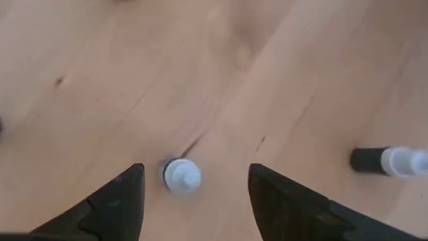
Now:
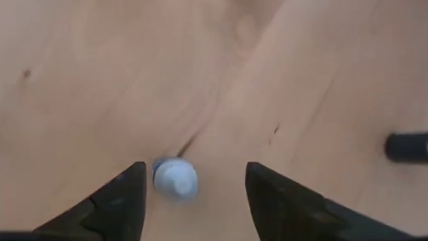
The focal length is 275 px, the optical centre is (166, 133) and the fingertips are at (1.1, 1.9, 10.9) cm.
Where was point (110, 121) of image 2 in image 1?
[126, 124]
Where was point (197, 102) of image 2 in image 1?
[200, 113]
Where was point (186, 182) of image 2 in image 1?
[193, 177]
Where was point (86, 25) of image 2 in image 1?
[111, 41]
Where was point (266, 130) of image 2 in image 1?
[255, 139]
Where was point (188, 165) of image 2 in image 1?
[193, 164]
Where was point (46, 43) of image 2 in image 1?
[77, 54]
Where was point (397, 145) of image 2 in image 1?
[359, 157]
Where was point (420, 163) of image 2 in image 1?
[376, 173]
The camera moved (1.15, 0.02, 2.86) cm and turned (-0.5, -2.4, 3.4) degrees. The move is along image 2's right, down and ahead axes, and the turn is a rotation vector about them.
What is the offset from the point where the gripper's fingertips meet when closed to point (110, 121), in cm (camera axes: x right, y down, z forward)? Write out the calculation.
In image 1: (126, 124)
Lens distortion: small
With the camera's turn undone = (126, 124) rotated by (0.5, 2.4, -3.4) degrees = (137, 124)
Parallax in x = 137 - 110 = 27 px
Pixels from centre = 137 - 166 = -29 px
Depth = (focal length · move right - pixels from centre · move ahead) / parallax = (275 · 1.15 - (-29) · 2.86) / 27 = (316.25 - (-82.94)) / 27 = 399.19 / 27 = 14.8 cm
Right of the camera = (x - centre x) · depth / focal length = (110 - 166) · 14.8 / 275 = -3.0 cm
Down from the camera = (y - centre y) · depth / focal length = (121 - 133) · 14.8 / 275 = -0.6 cm
Offset = (right, down, depth) - fingertips = (-3.0, -0.6, 14.8) - (1.1, 1.9, 10.9) = (-4.1, -2.5, 3.9) cm
Would closing now pinch that exact spot? no
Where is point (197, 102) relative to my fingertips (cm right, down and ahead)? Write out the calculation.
In image 1: (200, 113)
Lens distortion: small
With the camera's turn undone = (200, 113) rotated by (0.5, 2.4, -3.4) degrees = (210, 108)
Parallax in x = 210 - 197 = 13 px
Pixels from centre = 210 - 166 = 44 px
Depth = (focal length · move right - pixels from centre · move ahead) / parallax = (275 · 1.15 - 44 · 2.86) / 13 = (316.25 - 125.84) / 13 = 190.41 / 13 = 14.6 cm
Right of the camera = (x - centre x) · depth / focal length = (197 - 166) · 14.6 / 275 = 1.6 cm
Down from the camera = (y - centre y) · depth / focal length = (102 - 133) · 14.6 / 275 = -1.6 cm
Offset = (right, down, depth) - fingertips = (1.6, -1.6, 14.6) - (1.1, 1.9, 10.9) = (0.5, -3.5, 3.7) cm
Would closing now pinch that exact spot? no
